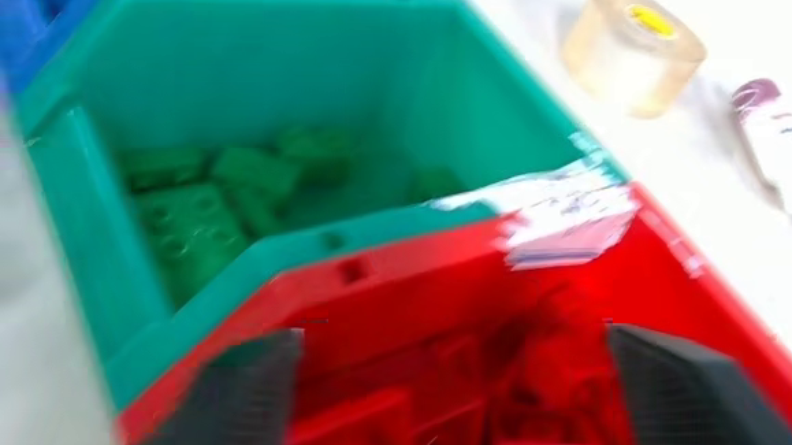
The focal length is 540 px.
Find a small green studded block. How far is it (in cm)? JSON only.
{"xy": [151, 167], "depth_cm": 19.4}
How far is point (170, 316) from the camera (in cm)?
12.8
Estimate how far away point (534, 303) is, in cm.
20.1
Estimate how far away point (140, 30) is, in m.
0.17
